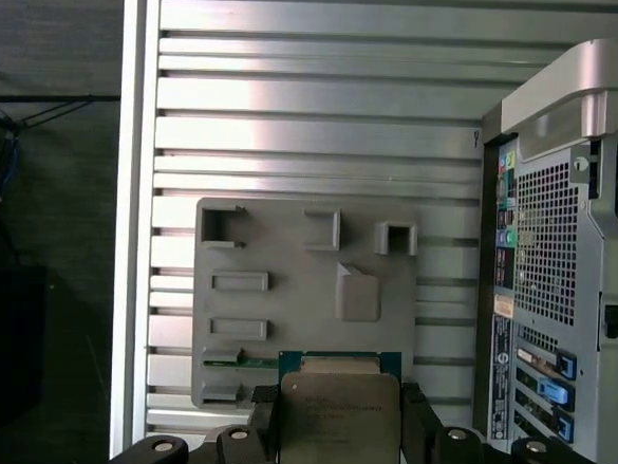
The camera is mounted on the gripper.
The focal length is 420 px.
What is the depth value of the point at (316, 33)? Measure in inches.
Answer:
16.6 inches
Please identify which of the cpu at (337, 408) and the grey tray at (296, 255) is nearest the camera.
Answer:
the cpu
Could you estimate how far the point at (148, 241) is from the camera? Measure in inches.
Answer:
16.6 inches
